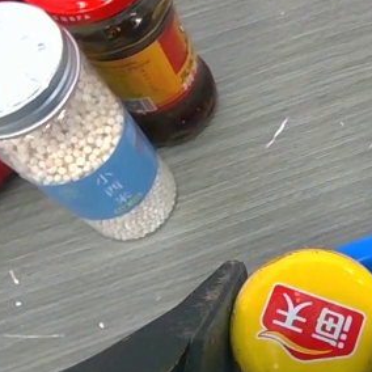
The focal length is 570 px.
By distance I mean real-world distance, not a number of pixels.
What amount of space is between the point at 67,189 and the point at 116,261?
83 millimetres

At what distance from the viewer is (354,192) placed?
336 millimetres

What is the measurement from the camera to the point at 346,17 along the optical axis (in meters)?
0.387

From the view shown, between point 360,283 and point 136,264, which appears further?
point 136,264

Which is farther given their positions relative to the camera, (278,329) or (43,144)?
(43,144)

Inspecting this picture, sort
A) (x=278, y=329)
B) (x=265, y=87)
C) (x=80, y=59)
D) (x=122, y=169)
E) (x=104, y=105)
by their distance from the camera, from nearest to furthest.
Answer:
(x=278, y=329) < (x=80, y=59) < (x=104, y=105) < (x=122, y=169) < (x=265, y=87)

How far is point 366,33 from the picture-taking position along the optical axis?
37.8cm

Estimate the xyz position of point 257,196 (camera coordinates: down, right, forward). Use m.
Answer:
(0.006, 0.045, 0.354)

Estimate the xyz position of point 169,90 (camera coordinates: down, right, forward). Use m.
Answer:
(-0.054, -0.007, 0.336)

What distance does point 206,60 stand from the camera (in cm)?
40.5

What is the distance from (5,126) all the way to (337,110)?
0.675 ft

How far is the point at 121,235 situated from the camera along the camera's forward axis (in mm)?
358

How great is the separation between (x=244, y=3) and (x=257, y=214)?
0.163 meters

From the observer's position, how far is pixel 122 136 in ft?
0.959

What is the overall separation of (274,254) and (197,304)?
228 millimetres

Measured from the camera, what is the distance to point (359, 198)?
0.334 metres

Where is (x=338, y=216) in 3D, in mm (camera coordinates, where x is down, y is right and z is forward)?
(18, 92, 333)

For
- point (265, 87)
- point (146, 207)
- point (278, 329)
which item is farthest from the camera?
point (265, 87)

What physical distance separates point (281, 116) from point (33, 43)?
174mm

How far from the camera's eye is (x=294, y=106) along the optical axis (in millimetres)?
371

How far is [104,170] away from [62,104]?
0.051 m

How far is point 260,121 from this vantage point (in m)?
0.374

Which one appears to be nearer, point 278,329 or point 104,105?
point 278,329
